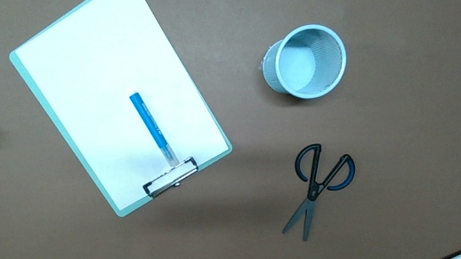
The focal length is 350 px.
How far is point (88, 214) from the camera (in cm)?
57.7
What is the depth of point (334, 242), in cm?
58.3
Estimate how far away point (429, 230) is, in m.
0.58
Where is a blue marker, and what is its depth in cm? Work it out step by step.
Position in the image: (141, 106)
Edges: (133, 94), (175, 165)
Span in pixels = √((175 - 133)² + (165 - 94)²) = 82 px
Real span ≈ 12.9 cm
Distance = focal length · real span / span in pixels = 350 · 12.9 / 82 = 55.1 cm
